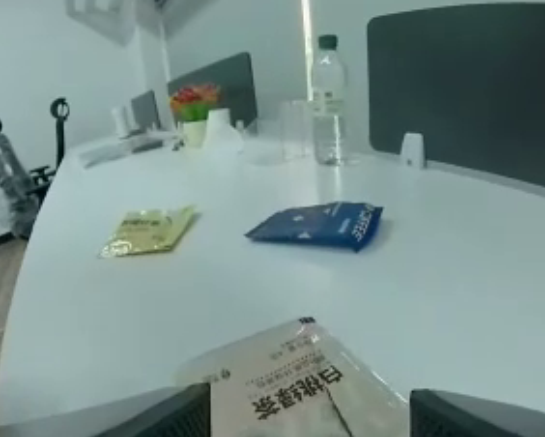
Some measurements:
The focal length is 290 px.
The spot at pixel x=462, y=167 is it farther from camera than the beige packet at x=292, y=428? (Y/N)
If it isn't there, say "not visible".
Y.
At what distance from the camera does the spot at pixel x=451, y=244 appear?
0.228 metres.
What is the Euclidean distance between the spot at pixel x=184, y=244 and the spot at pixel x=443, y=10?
0.463 metres.
